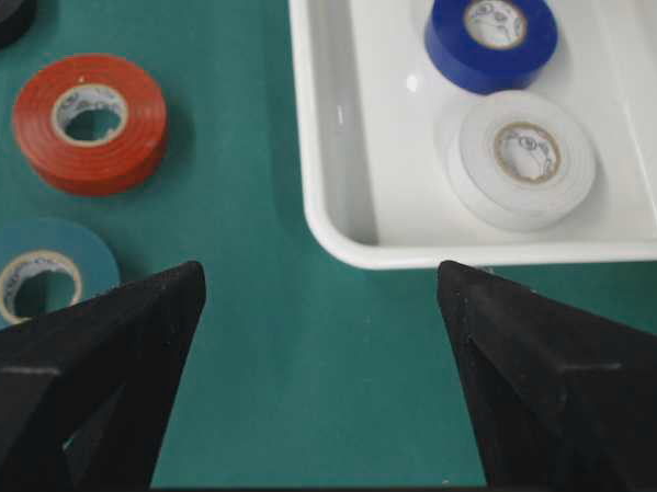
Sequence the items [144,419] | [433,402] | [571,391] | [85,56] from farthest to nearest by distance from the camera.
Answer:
[85,56] → [433,402] → [144,419] → [571,391]

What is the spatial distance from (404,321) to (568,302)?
0.089m

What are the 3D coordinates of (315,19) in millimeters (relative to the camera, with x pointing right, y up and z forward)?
(-7, 123, 386)

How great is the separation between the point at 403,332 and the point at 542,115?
14.4 centimetres

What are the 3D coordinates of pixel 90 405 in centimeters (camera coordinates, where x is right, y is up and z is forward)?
(-3.3, -2.2, 9.9)

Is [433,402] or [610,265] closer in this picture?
[433,402]

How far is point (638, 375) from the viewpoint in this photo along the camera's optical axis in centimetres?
8.6

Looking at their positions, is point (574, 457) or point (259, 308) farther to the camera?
point (259, 308)

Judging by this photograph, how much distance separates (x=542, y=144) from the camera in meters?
0.385

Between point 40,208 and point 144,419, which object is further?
point 40,208

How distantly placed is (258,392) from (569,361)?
252 millimetres

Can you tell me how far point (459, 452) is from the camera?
0.330 meters

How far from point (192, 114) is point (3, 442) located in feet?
1.053

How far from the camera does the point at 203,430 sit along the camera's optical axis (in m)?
0.321

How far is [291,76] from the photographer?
15.76 inches

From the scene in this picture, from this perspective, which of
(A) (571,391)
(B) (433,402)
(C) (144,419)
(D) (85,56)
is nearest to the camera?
(A) (571,391)

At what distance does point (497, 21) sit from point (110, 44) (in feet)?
0.722

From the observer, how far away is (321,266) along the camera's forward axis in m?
0.358

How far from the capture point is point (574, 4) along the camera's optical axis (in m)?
0.448

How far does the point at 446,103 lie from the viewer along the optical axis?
406mm

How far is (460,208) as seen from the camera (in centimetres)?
38.1

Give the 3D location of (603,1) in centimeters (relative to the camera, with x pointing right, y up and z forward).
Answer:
(17.3, 15.3, 44.7)
